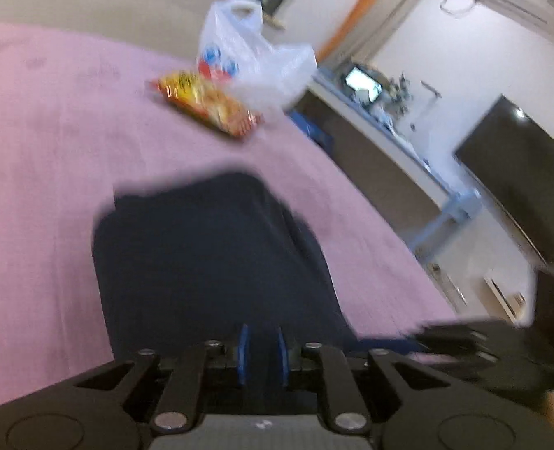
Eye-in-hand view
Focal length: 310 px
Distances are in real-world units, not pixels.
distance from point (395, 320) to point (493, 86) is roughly 6.3 ft
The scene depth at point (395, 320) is 1.5 ft.
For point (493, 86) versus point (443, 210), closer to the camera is point (443, 210).
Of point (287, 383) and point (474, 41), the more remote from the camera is point (474, 41).
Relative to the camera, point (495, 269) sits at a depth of 4.7 ft.
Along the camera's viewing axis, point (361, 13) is 5.9 ft out.
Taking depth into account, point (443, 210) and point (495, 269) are 2.0 ft apart.
